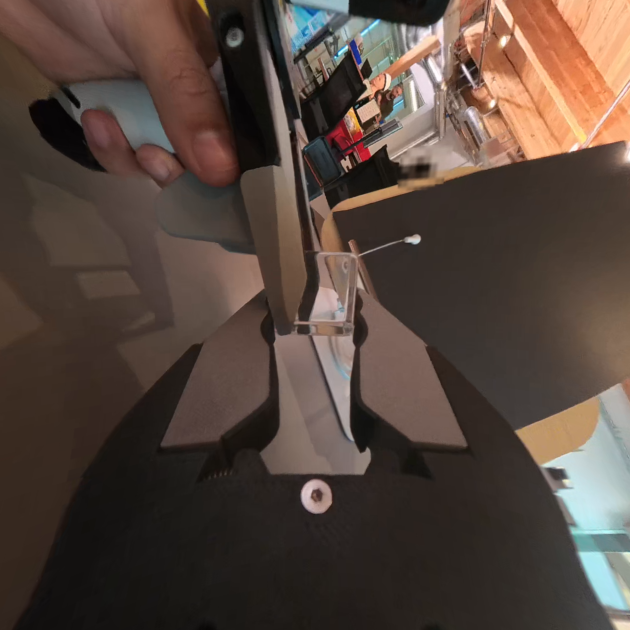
As the crow flies, the surface at (380, 406) to the cube at (337, 289) is 6 centimetres.
By my estimate, the cube at (337, 289) is 12 centimetres from the camera.
Taking depth into account, the surface at (326, 44) and the surface at (234, 155) are 650 centimetres apart.
The z-distance from the camera to the surface at (532, 100) is 436 centimetres.
